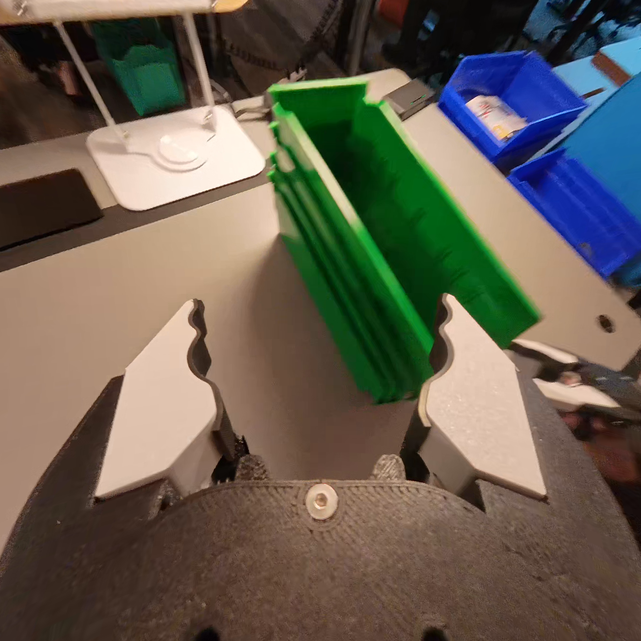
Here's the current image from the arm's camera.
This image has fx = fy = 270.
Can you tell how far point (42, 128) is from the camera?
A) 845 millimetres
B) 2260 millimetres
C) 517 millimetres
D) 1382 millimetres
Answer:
D
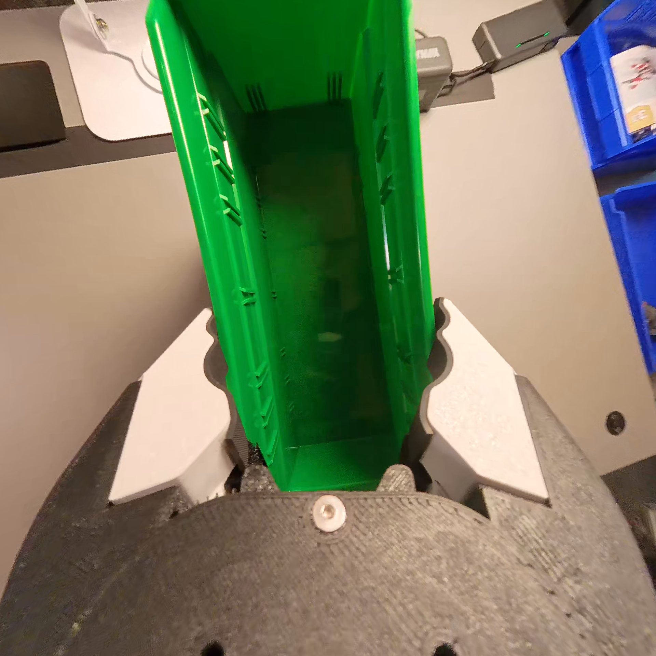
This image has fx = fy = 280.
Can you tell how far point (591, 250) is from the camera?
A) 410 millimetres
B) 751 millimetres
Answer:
A
